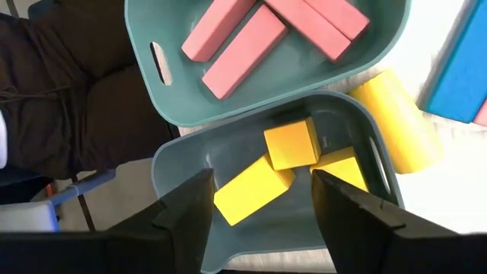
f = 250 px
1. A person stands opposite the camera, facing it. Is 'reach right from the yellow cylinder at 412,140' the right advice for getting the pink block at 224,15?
Yes
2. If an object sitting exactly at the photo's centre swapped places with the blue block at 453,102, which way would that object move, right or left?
Right
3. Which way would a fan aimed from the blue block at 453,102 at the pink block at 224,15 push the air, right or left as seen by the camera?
Left
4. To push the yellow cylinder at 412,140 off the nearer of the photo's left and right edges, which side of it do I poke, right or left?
Left
